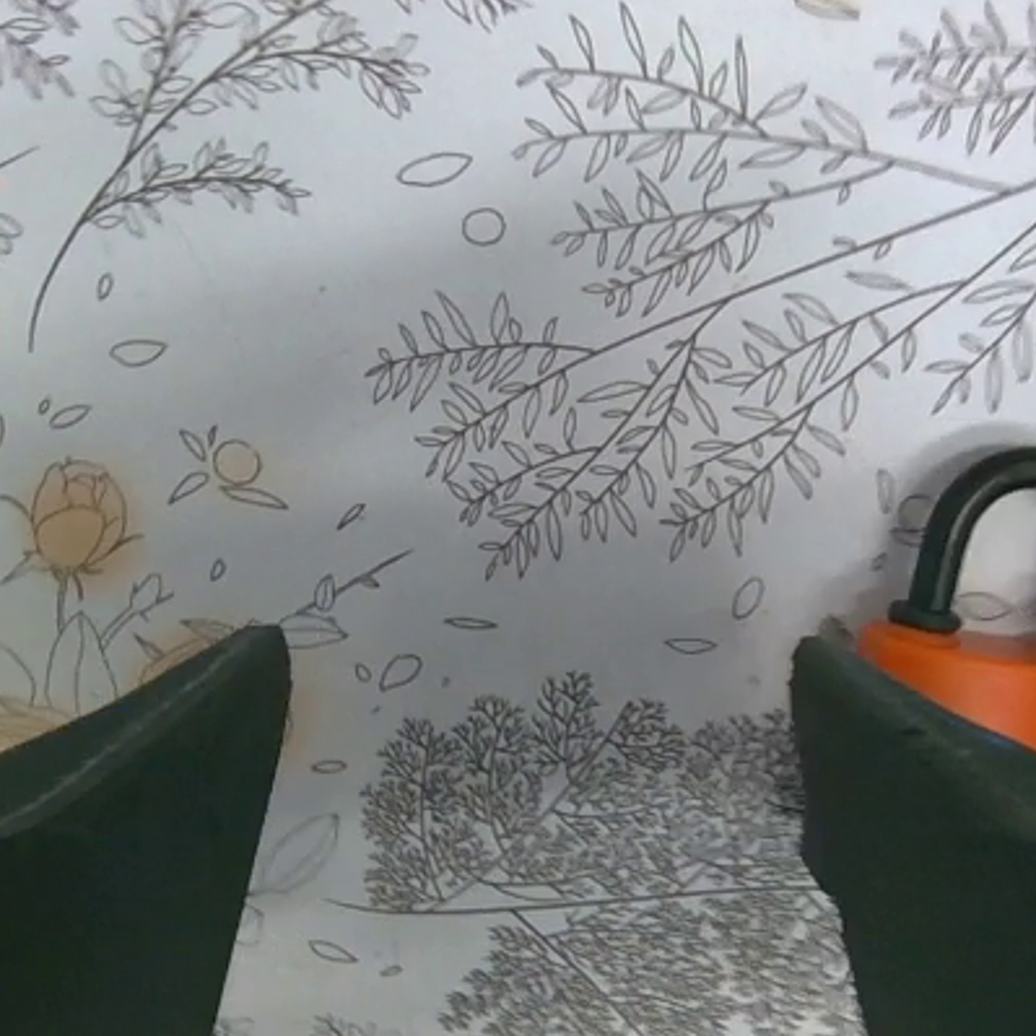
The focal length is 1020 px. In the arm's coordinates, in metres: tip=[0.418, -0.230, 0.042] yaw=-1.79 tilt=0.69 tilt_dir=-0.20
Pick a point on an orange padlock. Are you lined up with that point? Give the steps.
Orange padlock: pixel (1006, 686)
Where the gripper would land if lowered straight down: (539, 618)
Error right in the picture ≈ 0.068 m
Error up in the picture ≈ -0.003 m
Picture right, in the arm's axes = (cos(yaw), sin(yaw)) = (cos(-1.79), sin(-1.79)) = (-0.217, -0.976)
Picture up, in the arm's axes = (-sin(yaw), cos(yaw)) = (0.976, -0.217)
Move = error right × picture right + error up × picture up = 0.068 × (-0.217, -0.976) + (-0.003) × (0.976, -0.217) = (-0.018, -0.066) m
New position = tip + move = (0.418, -0.230) + (-0.018, -0.066) = (0.400, -0.296) m
Distance to move = √((-0.018)² + (-0.066)²) = 0.068 m
Lined up (within 0.02 m)? 0.068 ≥ 0.02, so no
